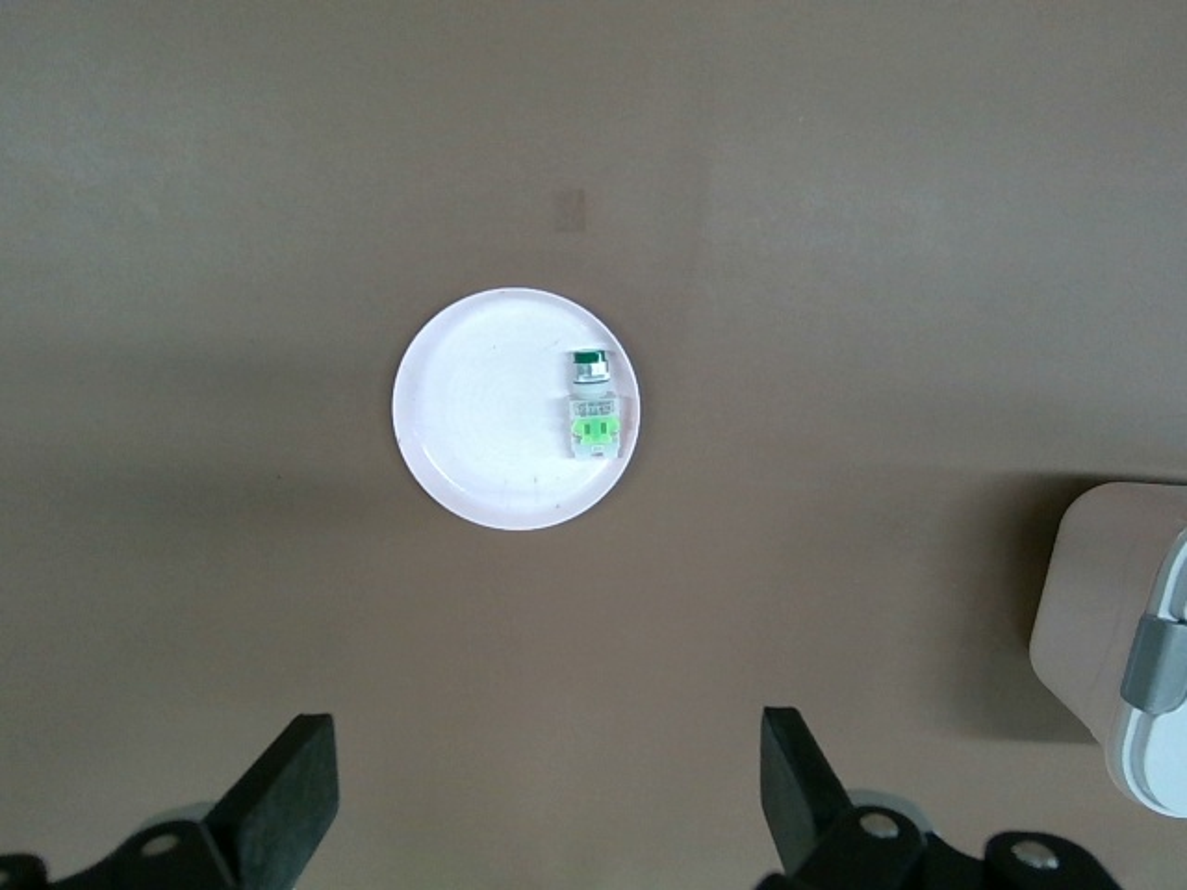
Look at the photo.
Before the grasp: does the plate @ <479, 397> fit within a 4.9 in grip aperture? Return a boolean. false
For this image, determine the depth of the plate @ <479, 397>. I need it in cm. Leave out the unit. 54.9
